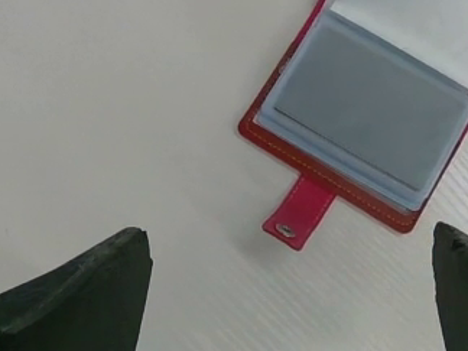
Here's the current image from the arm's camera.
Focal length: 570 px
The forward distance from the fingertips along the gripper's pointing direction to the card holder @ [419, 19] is 0.168 m.
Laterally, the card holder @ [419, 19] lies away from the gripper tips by 0.068 m right.
